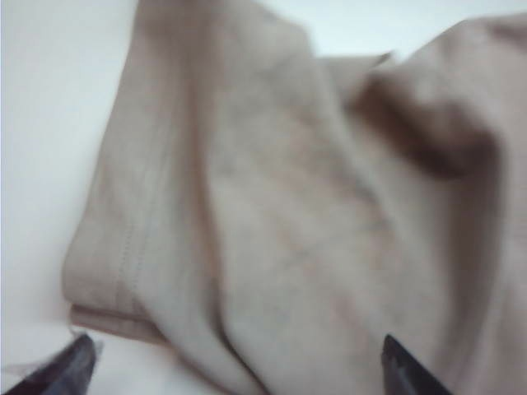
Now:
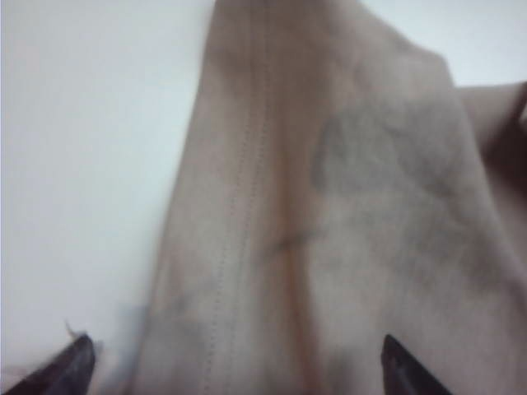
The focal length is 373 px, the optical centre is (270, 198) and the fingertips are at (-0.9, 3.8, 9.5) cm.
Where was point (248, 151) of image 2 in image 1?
[167, 95]
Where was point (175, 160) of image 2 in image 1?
[110, 101]
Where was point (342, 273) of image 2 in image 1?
[235, 178]
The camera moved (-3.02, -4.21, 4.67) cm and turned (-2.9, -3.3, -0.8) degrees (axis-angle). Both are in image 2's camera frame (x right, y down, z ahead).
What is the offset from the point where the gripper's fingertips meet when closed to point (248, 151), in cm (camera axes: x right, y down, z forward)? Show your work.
Same point in image 1: (167, 95)
Lens distortion: small
Corrected for the turn = (167, 95) rotated by (2.9, 3.3, 0.8) degrees = (190, 75)
Disparity in y = 75 - 151 = -76 px
Pixels from centre = 75 - 198 = -123 px
Depth = (focal length * move down - pixels from centre * move ahead) / disparity = (373 * (-4.21) - (-123) * 4.67) / (-76) = (-1570.33 - (-574.41)) / (-76) = -995.92 / (-76) = 13.1 cm
Right of the camera = (x - centre x) * depth / focal length = (248 - 270) * 13.1 / 373 = -0.8 cm
Down from the camera = (y - centre y) * depth / focal length = (151 - 198) * 13.1 / 373 = -1.7 cm
From the fingertips = (right, down, depth) - fingertips = (-0.8, -1.7, 13.1) - (-0.9, 3.8, 9.5) = (0.1, -5.5, 3.6) cm
Would the fingertips close on that exact spot? no
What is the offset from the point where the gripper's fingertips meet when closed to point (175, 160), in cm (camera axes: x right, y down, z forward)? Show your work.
Same point in image 1: (110, 101)
Lens distortion: small
Corrected for the turn = (110, 101) rotated by (2.9, 3.3, 0.8) degrees = (134, 81)
Disparity in y = 81 - 160 = -79 px
Pixels from centre = 81 - 198 = -117 px
Depth = (focal length * move down - pixels from centre * move ahead) / disparity = (373 * (-4.21) - (-117) * 4.67) / (-79) = (-1570.33 - (-546.39)) / (-79) = -1023.94 / (-79) = 13.0 cm
Right of the camera = (x - centre x) * depth / focal length = (175 - 270) * 13.0 / 373 = -3.3 cm
Down from the camera = (y - centre y) * depth / focal length = (160 - 198) * 13.0 / 373 = -1.3 cm
From the fingertips = (right, down, depth) - fingertips = (-3.3, -1.3, 13.0) - (-0.9, 3.8, 9.5) = (-2.4, -5.1, 3.5) cm
Would the fingertips close on that exact spot? no
